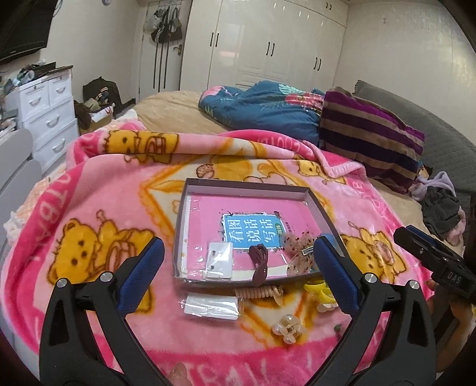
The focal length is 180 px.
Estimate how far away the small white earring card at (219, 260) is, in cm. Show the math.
True size: about 4.0 cm
Endpoints: (206, 260), (232, 261)
Size in pixels = sqrt((232 - 206)^2 + (261 - 260)^2) = 26 px
Depth = focal length * true size / size in pixels = 180 * 4.0 / 26 = 27.7 cm
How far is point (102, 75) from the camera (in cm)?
149.0
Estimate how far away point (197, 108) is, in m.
1.01
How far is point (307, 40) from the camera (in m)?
1.90
